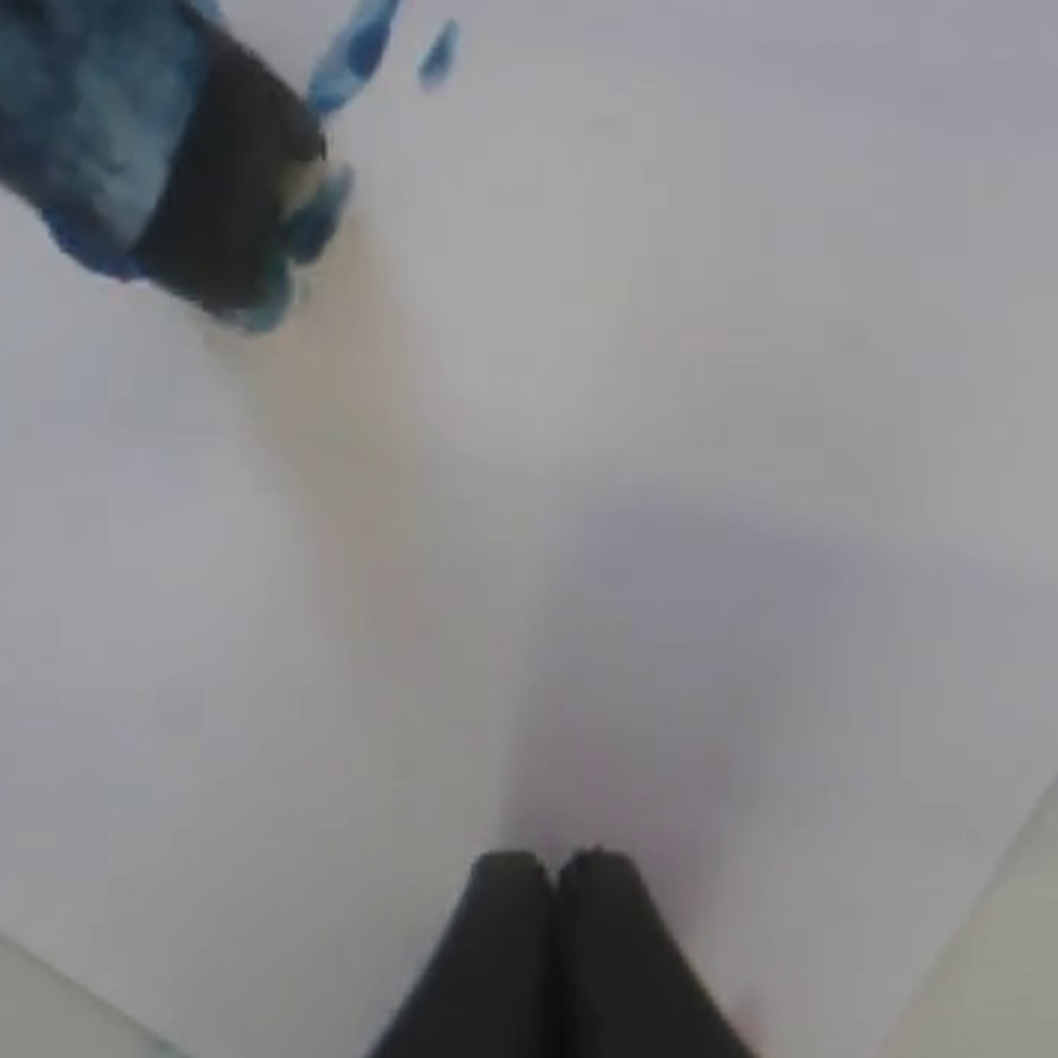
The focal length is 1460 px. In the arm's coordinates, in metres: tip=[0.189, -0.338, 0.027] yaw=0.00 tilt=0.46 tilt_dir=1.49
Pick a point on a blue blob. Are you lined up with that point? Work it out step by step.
Blue blob: pixel (439, 58)
Spot straight below the gripper: (544, 943)
Error right in the image ≈ -0.010 m
Error up in the image ≈ 0.081 m
Image right, in the arm's axes = (cos(yaw), sin(yaw)) = (cos(0.00), sin(0.00)) = (1.000, 0.000)
Image up, in the arm's axes = (-sin(yaw), cos(yaw)) = (0.000, 1.000)
Move = error right · image right + error up · image up = -0.010 · (1.000, 0.000) + 0.081 · (0.000, 1.000) = (-0.010, 0.081) m
New position = tip + move = (0.189, -0.338) + (-0.010, 0.081) = (0.179, -0.257) m
Length of the move = √((-0.010)² + 0.081²) = 0.082 m
Lined up (within 0.02 m)? 0.082 ≥ 0.02, so no
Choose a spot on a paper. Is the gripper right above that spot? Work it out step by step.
Paper: pixel (764, 397)
Spot straight below the gripper: (544, 943)
Error right in the image ≈ 0.020 m
Error up in the image ≈ 0.049 m
Image right, in the arm's axes = (cos(yaw), sin(yaw)) = (cos(0.00), sin(0.00)) = (1.000, 0.000)
Image up, in the arm's axes = (-sin(yaw), cos(yaw)) = (0.000, 1.000)
Move = error right · image right + error up · image up = 0.020 · (1.000, 0.000) + 0.049 · (0.000, 1.000) = (0.020, 0.049) m
New position = tip + move = (0.189, -0.338) + (0.020, 0.049) = (0.209, -0.289) m
Length of the move = √(0.020² + 0.049²) = 0.053 m
Lined up (within 0.02 m)? 0.053 ≥ 0.02, so no
